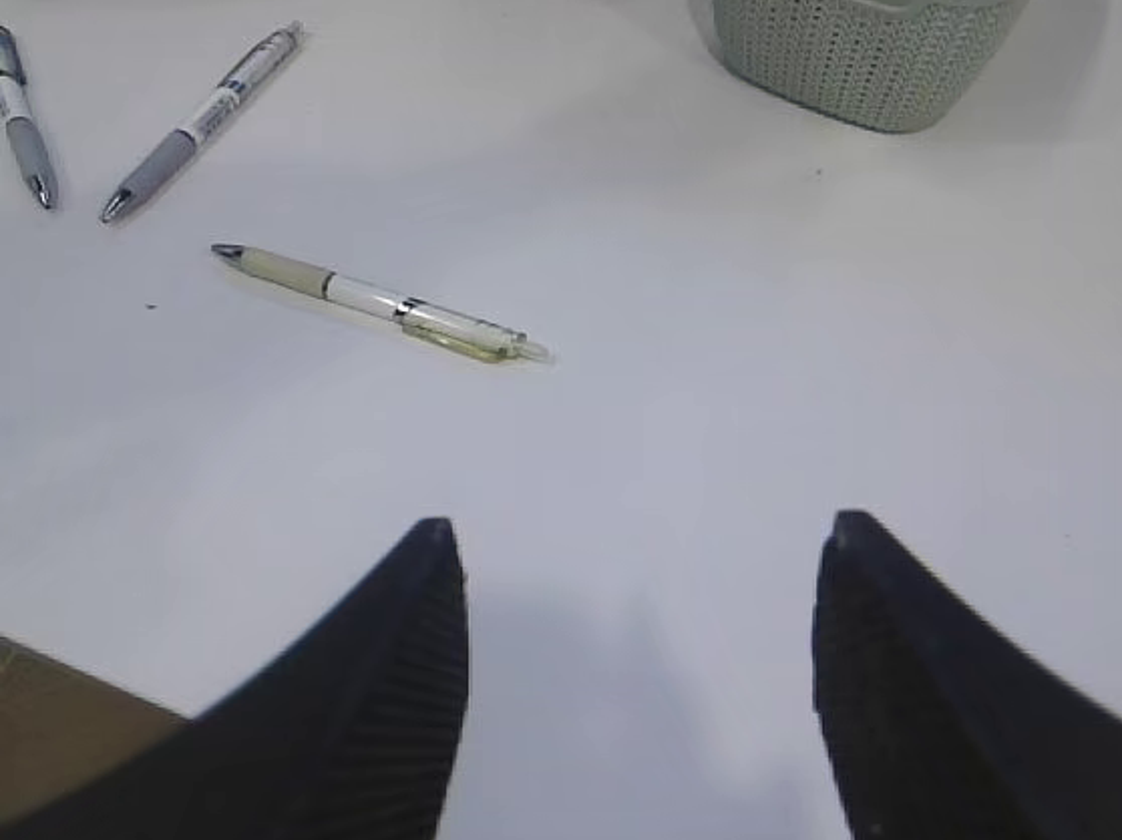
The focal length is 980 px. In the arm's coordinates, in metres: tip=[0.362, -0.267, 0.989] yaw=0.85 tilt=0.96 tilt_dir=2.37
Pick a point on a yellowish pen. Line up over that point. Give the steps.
Yellowish pen: pixel (372, 300)
Spot straight below the gripper: (577, 771)
Gap right in the picture: about -0.085 m
Gap up in the picture: about 0.179 m
Picture right, in the arm's axes = (cos(yaw), sin(yaw)) = (cos(0.85), sin(0.85)) = (0.660, 0.751)
Picture up, in the arm's axes = (-sin(yaw), cos(yaw)) = (-0.751, 0.660)
Move = gap right * picture right + gap up * picture up = -0.085 * (0.660, 0.751) + 0.179 * (-0.751, 0.660) = (-0.191, 0.054) m
Target = tip + move = (0.362, -0.267) + (-0.191, 0.054) = (0.171, -0.213) m
Distance to move = sqrt((-0.191)^2 + 0.054^2) = 0.198 m
Lined up before moving (within 0.02 m)? 0.198 >= 0.02, so no
